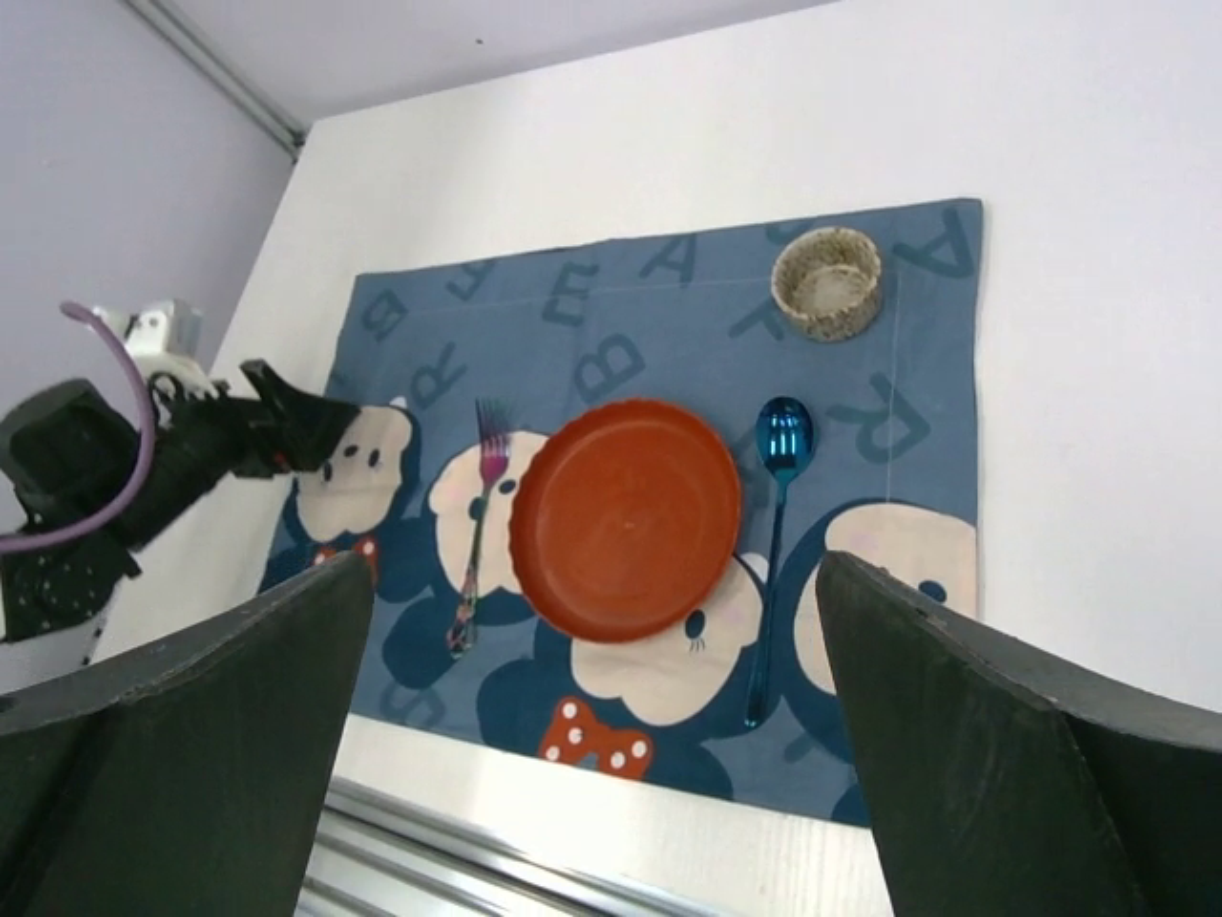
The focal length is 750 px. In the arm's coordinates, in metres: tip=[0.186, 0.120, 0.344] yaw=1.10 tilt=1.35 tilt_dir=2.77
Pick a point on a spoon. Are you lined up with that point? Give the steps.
Spoon: at (787, 434)
Going straight down, the gripper lands at: (839, 734)
Gap right in the picture ~ -0.006 m
Gap up in the picture ~ 0.182 m
Picture right, in the arm's axes = (cos(yaw), sin(yaw)) = (cos(1.10), sin(1.10)) = (0.454, 0.891)
Picture up, in the arm's axes = (-sin(yaw), cos(yaw)) = (-0.891, 0.454)
Move = gap right * picture right + gap up * picture up = -0.006 * (0.454, 0.891) + 0.182 * (-0.891, 0.454) = (-0.165, 0.077) m
New position = tip + move = (0.186, 0.120) + (-0.165, 0.077) = (0.021, 0.197) m
Distance to move = sqrt((-0.165)**2 + 0.077**2) = 0.182 m
Lined up (within 0.02 m)? 0.182 >= 0.02, so no
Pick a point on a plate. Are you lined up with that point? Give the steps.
Plate: at (631, 497)
Going straight down, the gripper lands at: (839, 734)
Gap right in the picture ~ -0.124 m
Gap up in the picture ~ 0.167 m
Picture right, in the arm's axes = (cos(yaw), sin(yaw)) = (cos(1.10), sin(1.10)) = (0.454, 0.891)
Picture up, in the arm's axes = (-sin(yaw), cos(yaw)) = (-0.891, 0.454)
Move = gap right * picture right + gap up * picture up = -0.124 * (0.454, 0.891) + 0.167 * (-0.891, 0.454) = (-0.205, -0.035) m
New position = tip + move = (0.186, 0.120) + (-0.205, -0.035) = (-0.019, 0.085) m
Distance to move = sqrt((-0.205)**2 + (-0.035)**2) = 0.208 m
Lined up (within 0.02 m)? 0.208 >= 0.02, so no
